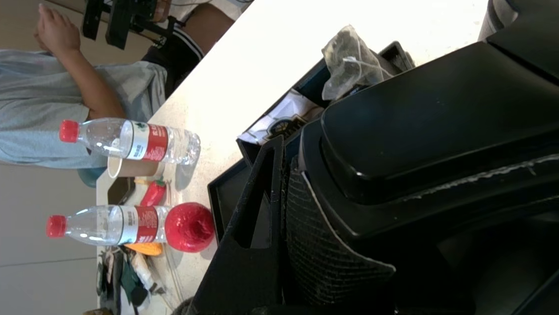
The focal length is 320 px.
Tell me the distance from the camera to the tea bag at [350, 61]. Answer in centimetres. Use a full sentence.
The camera depth at the tea bag at [350, 61] is 23.9 centimeters.

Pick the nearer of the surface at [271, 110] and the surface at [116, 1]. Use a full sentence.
From the camera's viewpoint, the closer of the surface at [271, 110] and the surface at [116, 1] is the surface at [271, 110].

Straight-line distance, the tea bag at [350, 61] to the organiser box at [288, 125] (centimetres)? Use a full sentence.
The straight-line distance between the tea bag at [350, 61] and the organiser box at [288, 125] is 10.4 centimeters.

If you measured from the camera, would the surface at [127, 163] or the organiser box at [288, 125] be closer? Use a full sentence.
When the surface at [127, 163] and the organiser box at [288, 125] are compared by distance to the camera, the closer is the organiser box at [288, 125].

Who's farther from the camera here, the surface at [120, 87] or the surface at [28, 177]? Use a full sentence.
As for the surface at [120, 87] and the surface at [28, 177], the farther away is the surface at [28, 177].

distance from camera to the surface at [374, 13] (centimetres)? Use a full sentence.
The camera's distance to the surface at [374, 13] comes out to 35.2 centimeters.

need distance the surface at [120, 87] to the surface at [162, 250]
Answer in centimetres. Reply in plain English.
Straight-line distance, the surface at [120, 87] to the surface at [162, 250]: 65.8 centimeters.

